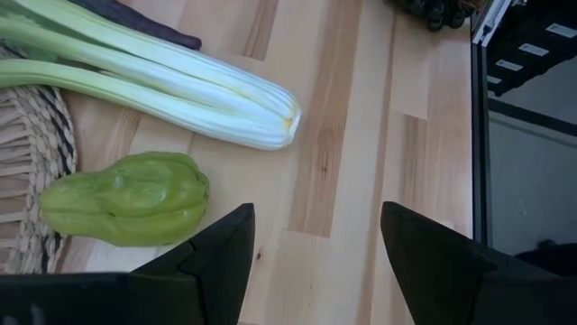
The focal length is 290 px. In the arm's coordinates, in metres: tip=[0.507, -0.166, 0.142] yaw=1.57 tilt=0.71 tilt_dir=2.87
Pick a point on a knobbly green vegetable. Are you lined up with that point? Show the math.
Knobbly green vegetable: pixel (127, 199)
Going straight down, the gripper lands at: (266, 242)
Error right in the image ≈ -0.092 m
Error up in the image ≈ 0.020 m
Image right, in the arm's axes = (cos(yaw), sin(yaw)) = (cos(1.57), sin(1.57)) = (0.001, 1.000)
Image up, in the arm's axes = (-sin(yaw), cos(yaw)) = (-1.000, 0.001)
Move = error right · image right + error up · image up = -0.092 · (0.001, 1.000) + 0.020 · (-1.000, 0.001) = (-0.020, -0.092) m
Goal = tip + move = (0.507, -0.166) + (-0.020, -0.092) = (0.487, -0.258) m
Length of the move = √((-0.020)² + (-0.092)²) = 0.094 m
Lined up (within 0.02 m)? 0.094 ≥ 0.02, so no
